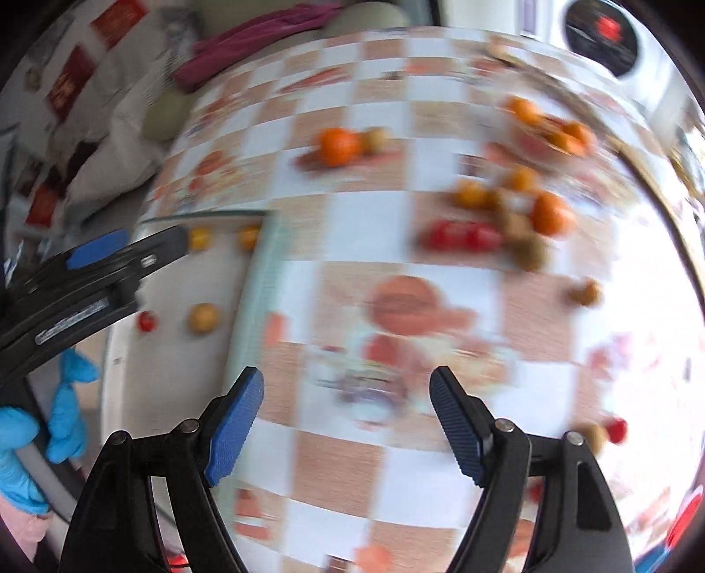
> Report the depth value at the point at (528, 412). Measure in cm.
14.0 centimetres
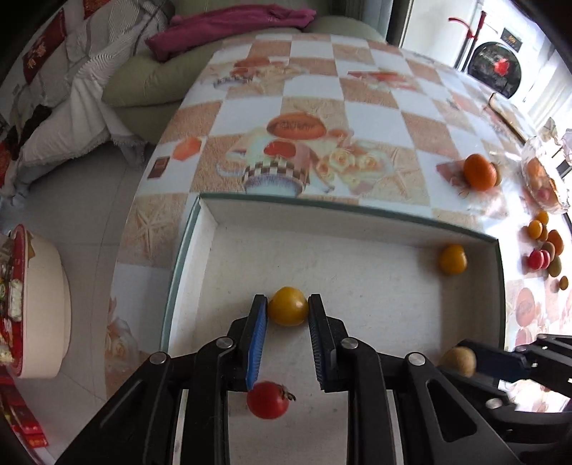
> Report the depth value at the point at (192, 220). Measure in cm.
11.7 centimetres
